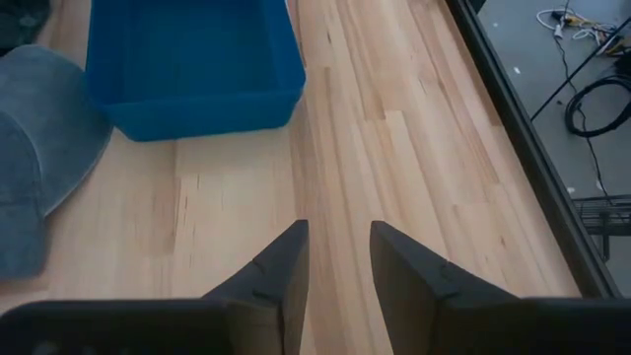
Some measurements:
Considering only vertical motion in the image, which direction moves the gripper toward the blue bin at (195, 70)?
up
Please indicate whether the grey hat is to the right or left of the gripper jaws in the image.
left
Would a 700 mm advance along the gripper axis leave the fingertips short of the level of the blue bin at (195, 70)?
No
